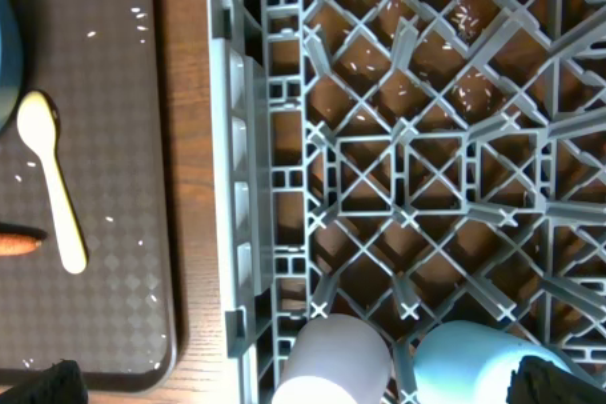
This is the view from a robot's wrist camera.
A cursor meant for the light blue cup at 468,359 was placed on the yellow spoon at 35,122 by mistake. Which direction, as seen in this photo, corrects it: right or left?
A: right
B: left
A
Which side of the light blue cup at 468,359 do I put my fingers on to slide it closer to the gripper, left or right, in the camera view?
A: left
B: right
B
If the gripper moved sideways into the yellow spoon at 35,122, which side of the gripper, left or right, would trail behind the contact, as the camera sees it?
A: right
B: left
A
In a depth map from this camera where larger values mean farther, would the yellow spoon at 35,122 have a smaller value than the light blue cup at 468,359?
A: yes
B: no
B
